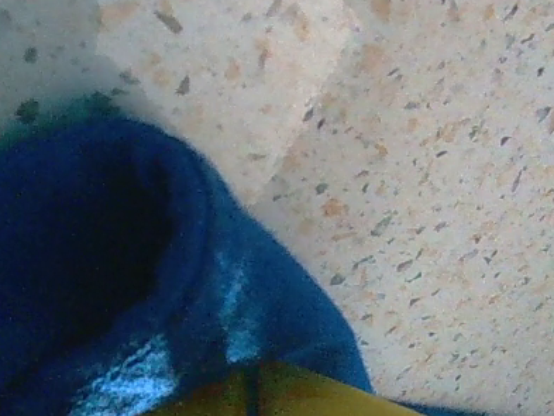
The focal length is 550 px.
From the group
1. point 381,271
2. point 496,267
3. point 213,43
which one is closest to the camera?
point 213,43

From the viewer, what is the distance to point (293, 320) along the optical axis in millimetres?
86

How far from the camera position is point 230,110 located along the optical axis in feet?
0.218

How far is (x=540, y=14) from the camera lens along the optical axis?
8.7cm

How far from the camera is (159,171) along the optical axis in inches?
2.53

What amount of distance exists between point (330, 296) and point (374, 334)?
0.021 meters

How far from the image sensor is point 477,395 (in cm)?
16.1

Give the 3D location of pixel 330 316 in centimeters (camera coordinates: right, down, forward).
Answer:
(0.9, 1.8, 9.3)

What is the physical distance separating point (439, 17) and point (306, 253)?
0.040m

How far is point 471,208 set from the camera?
10.7cm

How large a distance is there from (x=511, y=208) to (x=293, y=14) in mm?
72

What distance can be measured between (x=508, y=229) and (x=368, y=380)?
1.71 inches

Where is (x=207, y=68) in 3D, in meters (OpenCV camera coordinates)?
(-0.008, -0.016, 0.062)

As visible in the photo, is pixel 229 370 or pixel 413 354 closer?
pixel 229 370

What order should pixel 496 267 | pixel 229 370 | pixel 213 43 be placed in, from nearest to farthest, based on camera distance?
1. pixel 213 43
2. pixel 229 370
3. pixel 496 267

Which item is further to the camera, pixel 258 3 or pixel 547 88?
pixel 547 88

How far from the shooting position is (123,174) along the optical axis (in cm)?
6.3

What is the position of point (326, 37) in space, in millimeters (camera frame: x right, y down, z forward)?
(6, -21, 68)

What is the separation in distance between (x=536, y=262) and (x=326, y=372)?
2.65 inches

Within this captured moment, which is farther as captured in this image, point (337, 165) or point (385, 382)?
point (385, 382)

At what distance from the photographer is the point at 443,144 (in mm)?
92

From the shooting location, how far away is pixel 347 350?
0.099m
